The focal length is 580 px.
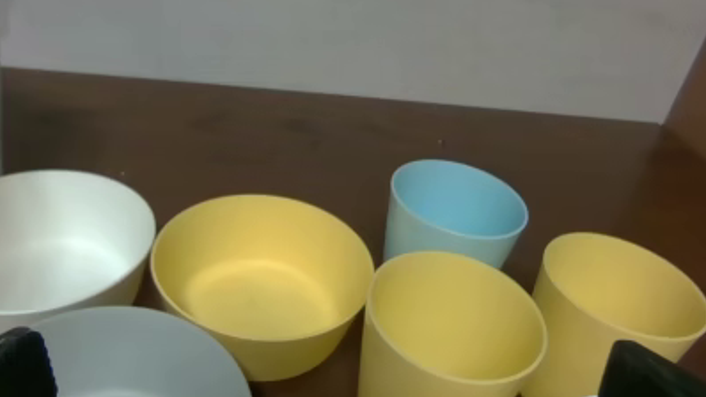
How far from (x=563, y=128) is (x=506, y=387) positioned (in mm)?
488

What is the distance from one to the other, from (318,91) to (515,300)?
40.0 centimetres

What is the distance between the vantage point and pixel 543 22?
603 millimetres

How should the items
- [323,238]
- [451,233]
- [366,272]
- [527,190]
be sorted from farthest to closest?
[527,190] → [323,238] → [366,272] → [451,233]

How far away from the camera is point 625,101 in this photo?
67.4 cm

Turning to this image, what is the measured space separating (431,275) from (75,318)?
162 millimetres

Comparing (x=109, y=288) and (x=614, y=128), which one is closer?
(x=109, y=288)

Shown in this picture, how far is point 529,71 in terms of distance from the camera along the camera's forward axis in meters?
0.634

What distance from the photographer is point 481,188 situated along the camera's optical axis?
350 mm

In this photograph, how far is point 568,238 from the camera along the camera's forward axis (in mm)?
301

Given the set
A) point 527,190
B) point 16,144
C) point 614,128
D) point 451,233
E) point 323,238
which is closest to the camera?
point 451,233

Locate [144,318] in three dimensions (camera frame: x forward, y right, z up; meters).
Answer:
(0.258, -0.095, -0.054)

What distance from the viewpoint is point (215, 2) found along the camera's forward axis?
0.542 metres

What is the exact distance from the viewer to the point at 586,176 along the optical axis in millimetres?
560

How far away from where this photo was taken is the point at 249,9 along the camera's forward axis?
1.805 feet

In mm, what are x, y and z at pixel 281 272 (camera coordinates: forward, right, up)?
(366, -46, -46)

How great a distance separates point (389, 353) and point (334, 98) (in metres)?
0.425

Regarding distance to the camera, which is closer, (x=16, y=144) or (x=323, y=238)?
(x=323, y=238)

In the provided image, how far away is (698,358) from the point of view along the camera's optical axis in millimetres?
372

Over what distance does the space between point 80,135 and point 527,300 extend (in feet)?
1.245

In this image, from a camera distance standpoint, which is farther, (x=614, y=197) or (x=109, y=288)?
(x=614, y=197)

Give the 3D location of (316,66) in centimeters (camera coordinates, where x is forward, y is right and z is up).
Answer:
(59.5, -3.8, 13.8)

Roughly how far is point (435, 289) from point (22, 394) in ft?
0.695
